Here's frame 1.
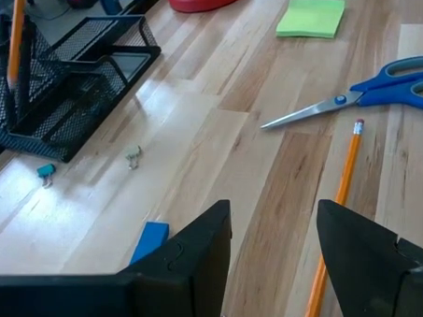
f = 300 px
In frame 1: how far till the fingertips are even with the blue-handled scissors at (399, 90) around 18.6 cm
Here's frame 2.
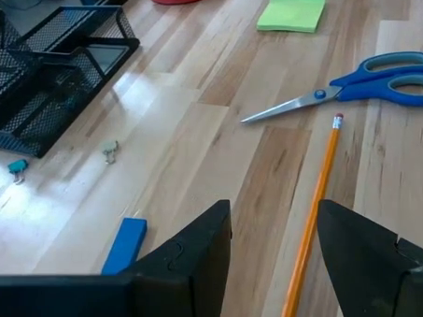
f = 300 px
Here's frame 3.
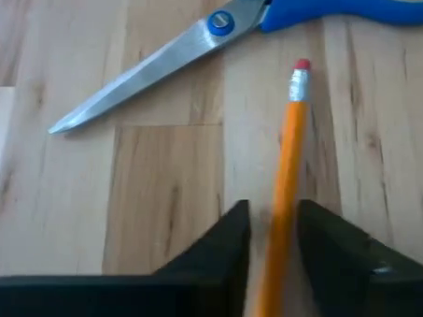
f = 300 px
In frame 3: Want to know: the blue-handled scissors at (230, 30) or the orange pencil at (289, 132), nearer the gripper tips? the orange pencil
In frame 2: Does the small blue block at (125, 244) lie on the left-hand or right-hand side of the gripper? left
